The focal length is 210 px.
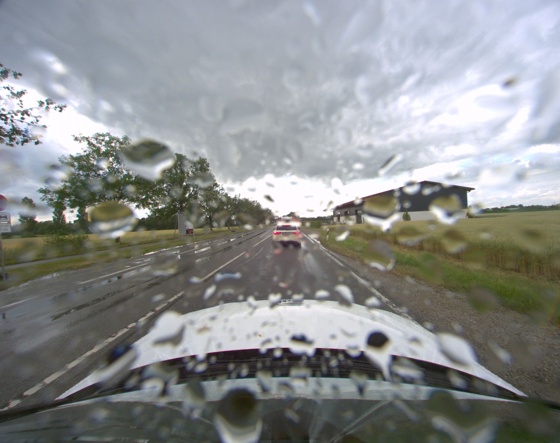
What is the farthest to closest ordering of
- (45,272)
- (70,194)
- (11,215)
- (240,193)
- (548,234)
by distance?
(240,193), (70,194), (45,272), (548,234), (11,215)

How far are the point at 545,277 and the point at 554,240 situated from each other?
1.88 metres

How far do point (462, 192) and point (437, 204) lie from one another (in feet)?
23.0

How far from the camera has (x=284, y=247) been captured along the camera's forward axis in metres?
12.5

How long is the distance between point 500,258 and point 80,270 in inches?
621

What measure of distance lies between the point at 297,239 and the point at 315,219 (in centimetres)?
4790

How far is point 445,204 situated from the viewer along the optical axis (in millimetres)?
53086

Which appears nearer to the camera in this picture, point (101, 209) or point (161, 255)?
point (161, 255)

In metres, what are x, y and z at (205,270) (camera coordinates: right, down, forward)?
(-2.55, 1.62, 6.85)

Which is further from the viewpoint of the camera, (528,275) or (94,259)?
(94,259)

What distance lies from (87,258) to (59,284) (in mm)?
7634

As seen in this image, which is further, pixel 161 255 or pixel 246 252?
pixel 161 255

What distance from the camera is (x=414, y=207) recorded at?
53098mm

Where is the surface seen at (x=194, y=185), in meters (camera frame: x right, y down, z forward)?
(-14.54, -5.57, 33.97)

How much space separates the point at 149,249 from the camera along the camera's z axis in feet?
52.1

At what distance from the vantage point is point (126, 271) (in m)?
7.55

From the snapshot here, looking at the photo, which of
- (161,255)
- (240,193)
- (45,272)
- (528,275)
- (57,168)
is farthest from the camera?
(240,193)

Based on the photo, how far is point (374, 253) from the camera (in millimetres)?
8674

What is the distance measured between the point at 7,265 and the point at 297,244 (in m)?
16.3

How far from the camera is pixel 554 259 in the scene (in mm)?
5584

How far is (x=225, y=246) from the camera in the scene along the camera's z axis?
1407 cm

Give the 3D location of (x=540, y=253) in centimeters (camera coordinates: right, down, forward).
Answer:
(705, 90, 577)

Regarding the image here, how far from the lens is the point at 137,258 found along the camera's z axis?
11409 mm
